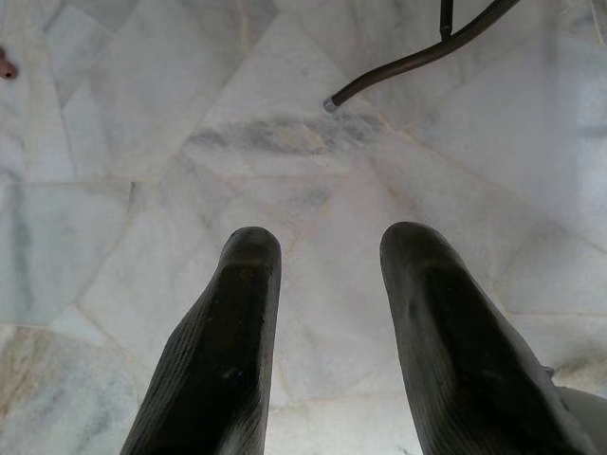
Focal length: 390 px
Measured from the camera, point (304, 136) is 744 millimeters away.
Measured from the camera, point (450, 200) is 664 millimeters away.
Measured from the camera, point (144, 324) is 768 millimeters away.
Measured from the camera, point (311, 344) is 683 millimeters away.
